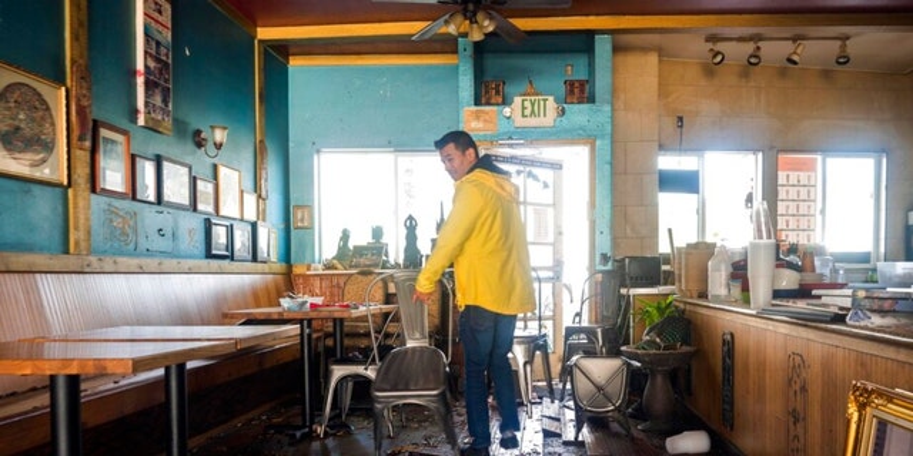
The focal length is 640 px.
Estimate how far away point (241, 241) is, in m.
5.891
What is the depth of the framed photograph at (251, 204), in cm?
615.2
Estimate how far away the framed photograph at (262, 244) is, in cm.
632.0
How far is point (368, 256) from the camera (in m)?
6.582
